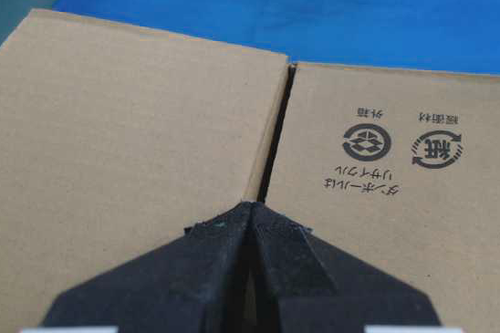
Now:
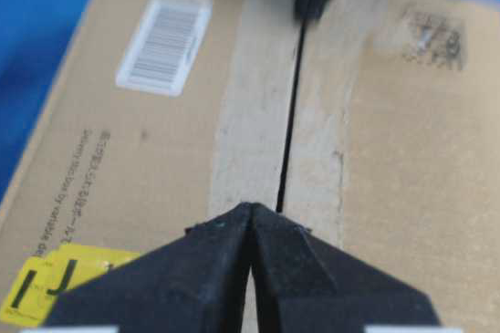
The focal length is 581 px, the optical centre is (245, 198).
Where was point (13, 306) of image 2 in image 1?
out of view
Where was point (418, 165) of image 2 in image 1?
out of view
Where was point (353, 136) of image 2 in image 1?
out of view
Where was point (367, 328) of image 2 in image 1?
on the gripper
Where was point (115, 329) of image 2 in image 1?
on the gripper
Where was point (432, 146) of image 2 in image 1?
out of view
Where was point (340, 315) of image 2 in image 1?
on the gripper
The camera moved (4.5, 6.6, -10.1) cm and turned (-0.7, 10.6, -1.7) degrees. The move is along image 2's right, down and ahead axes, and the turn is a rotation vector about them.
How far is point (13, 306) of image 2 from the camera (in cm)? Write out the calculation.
In image 1: out of view, so can't triangulate
Estimated depth ≈ 21.4 cm
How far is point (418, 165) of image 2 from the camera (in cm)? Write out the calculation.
In image 1: out of view, so can't triangulate
Estimated depth ≈ 27.0 cm
